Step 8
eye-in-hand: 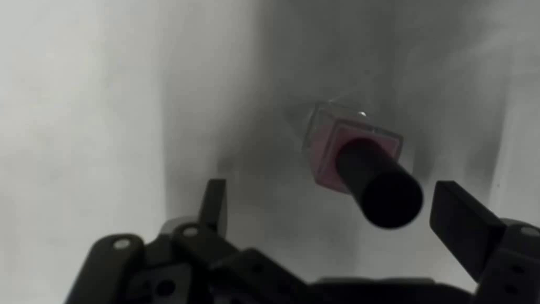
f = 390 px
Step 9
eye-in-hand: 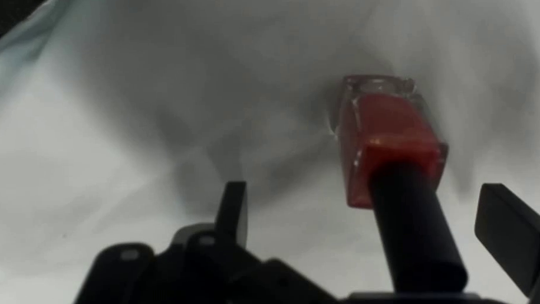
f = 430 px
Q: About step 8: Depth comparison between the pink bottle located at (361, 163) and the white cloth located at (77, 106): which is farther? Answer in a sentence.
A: The white cloth lies farther out.
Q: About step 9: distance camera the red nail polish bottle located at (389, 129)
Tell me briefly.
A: Maybe 127 mm.
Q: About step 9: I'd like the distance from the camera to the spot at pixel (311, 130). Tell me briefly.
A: Close to 172 mm.
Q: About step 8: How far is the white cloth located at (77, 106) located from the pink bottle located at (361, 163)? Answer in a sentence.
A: I'd say 134 mm.
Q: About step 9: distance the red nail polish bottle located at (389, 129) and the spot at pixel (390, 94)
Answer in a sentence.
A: They're about 25 mm apart.
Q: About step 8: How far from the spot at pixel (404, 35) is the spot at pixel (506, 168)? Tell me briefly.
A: Approximately 81 mm.
